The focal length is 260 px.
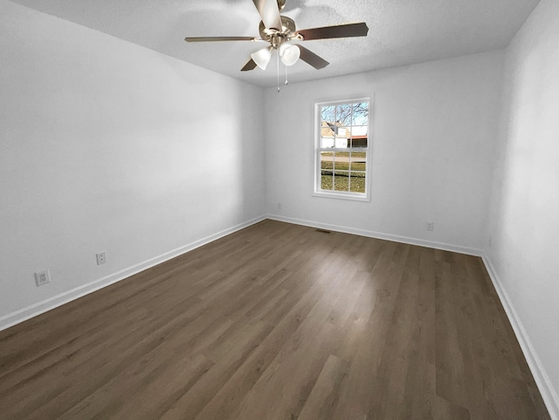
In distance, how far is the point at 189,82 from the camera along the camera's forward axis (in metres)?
3.53

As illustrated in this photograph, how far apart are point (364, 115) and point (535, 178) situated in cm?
265

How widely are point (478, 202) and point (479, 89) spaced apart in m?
1.40

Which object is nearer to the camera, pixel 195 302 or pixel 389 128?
pixel 195 302

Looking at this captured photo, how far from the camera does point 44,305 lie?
236 centimetres

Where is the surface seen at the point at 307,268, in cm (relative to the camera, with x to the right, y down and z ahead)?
(34, 70, 316)

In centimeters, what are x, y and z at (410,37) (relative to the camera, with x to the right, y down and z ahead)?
(136, -178, 269)

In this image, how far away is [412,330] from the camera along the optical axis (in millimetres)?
2059

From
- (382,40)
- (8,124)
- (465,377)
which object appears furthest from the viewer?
(382,40)

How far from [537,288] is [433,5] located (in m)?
2.26

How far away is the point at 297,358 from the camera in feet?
5.87

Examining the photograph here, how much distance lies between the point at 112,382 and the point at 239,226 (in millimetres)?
3219

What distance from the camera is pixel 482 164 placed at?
3.30 m

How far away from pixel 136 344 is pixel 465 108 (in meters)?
4.35

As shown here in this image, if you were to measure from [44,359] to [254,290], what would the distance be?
64.7 inches

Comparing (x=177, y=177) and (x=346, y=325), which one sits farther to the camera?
(x=177, y=177)

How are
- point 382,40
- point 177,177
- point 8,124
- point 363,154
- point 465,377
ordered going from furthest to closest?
1. point 363,154
2. point 177,177
3. point 382,40
4. point 8,124
5. point 465,377

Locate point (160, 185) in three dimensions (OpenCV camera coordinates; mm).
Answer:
(-1509, -304, 3297)

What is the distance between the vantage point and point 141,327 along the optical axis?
2139 millimetres

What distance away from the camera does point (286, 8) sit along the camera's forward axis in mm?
2125

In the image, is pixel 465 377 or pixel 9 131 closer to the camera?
pixel 465 377

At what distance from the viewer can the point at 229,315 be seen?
7.48 ft

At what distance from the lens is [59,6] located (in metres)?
2.12
